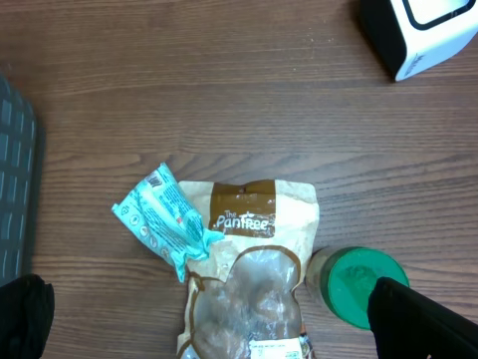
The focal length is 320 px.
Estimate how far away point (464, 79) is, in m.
0.373
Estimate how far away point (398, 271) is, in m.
0.263
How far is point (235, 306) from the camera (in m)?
0.316
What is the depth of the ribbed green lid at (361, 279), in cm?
26.9
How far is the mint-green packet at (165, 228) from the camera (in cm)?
32.5
